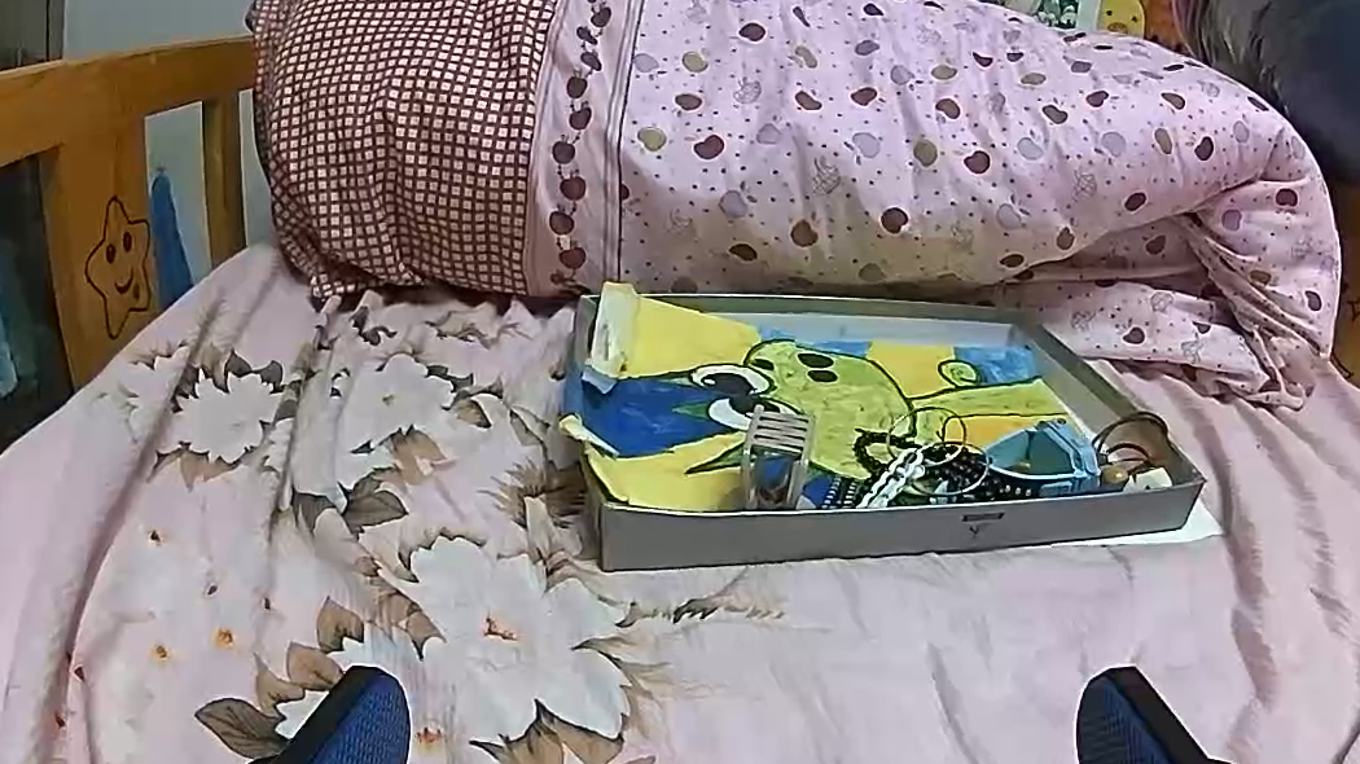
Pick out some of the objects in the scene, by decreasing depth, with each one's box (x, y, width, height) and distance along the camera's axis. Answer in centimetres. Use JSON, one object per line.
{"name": "yellow blue drawing", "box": [565, 298, 502, 212], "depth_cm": 45.7}
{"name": "gray shallow box", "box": [571, 294, 634, 277], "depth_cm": 34.1}

